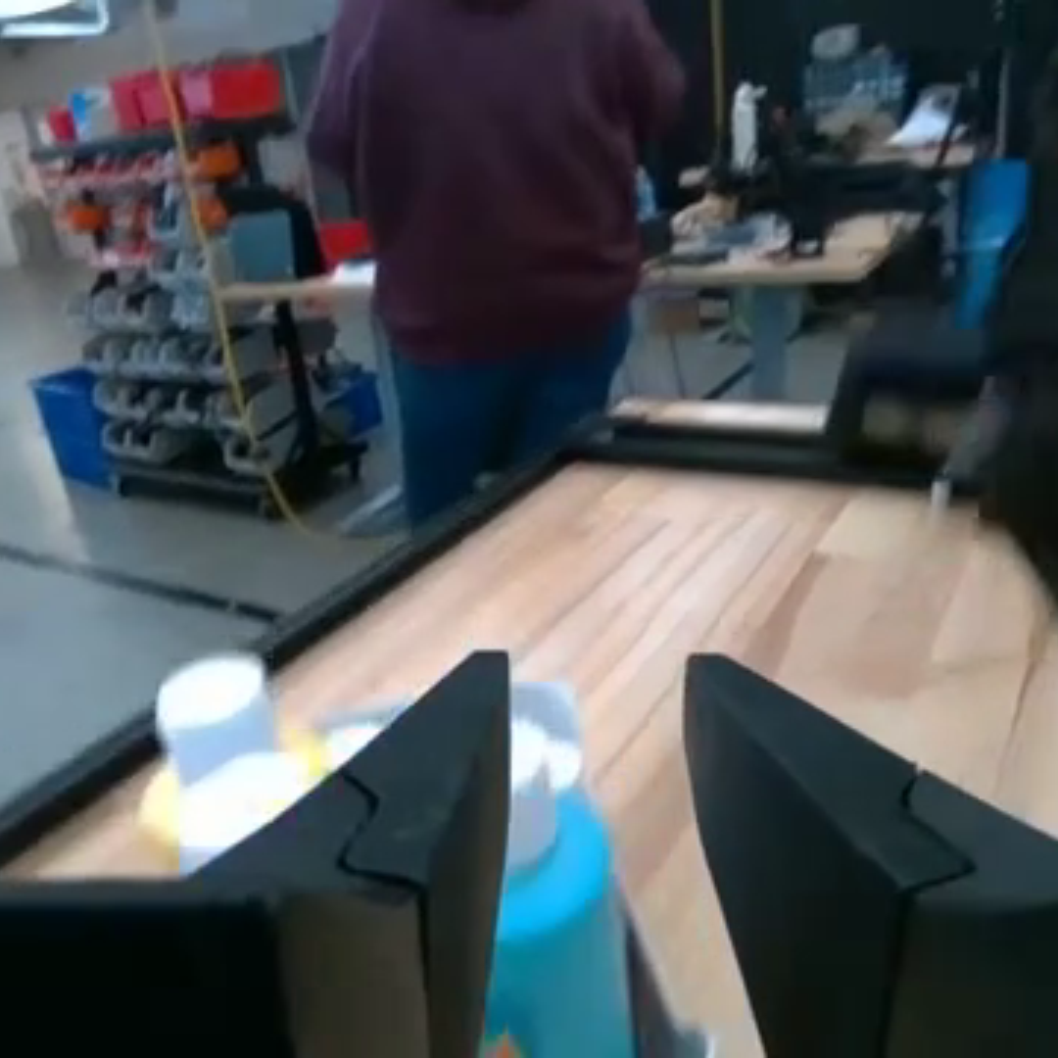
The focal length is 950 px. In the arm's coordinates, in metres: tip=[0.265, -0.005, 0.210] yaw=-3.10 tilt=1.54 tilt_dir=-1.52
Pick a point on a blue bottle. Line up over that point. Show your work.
Blue bottle: pixel (556, 1015)
Going straight down, the gripper lands: below the picture
Gap right in the picture ≈ -0.009 m
Gap up in the picture ≈ 0.053 m
Picture right, in the arm's axes = (cos(yaw), sin(yaw)) = (cos(-3.10), sin(-3.10)) = (-0.999, -0.042)
Picture up, in the arm's axes = (-sin(yaw), cos(yaw)) = (0.042, -0.999)
Move = gap right · picture right + gap up · picture up = -0.009 · (-0.999, -0.042) + 0.053 · (0.042, -0.999) = (0.011, -0.053) m
Target = tip + move = (0.265, -0.005) + (0.011, -0.053) = (0.276, -0.058) m
Distance to move = √(0.011² + (-0.053)²) = 0.054 m
Lined up before the move (within 0.02 m)? 0.054 ≥ 0.02, so no
